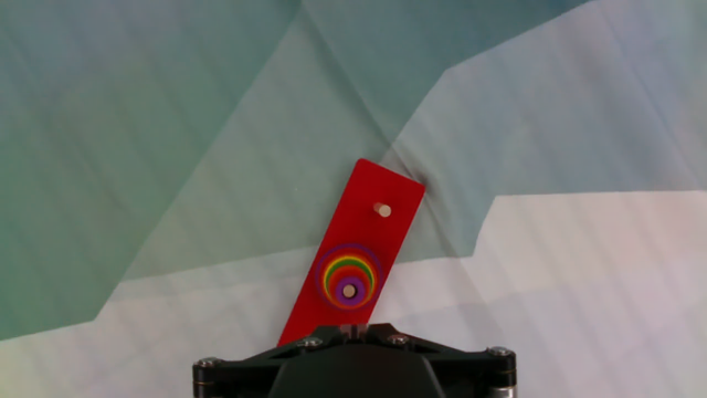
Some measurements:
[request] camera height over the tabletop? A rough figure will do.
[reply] 403 millimeters.
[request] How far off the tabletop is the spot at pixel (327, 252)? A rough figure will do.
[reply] 18 millimeters.
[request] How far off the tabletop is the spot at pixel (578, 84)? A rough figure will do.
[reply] 0 millimeters.
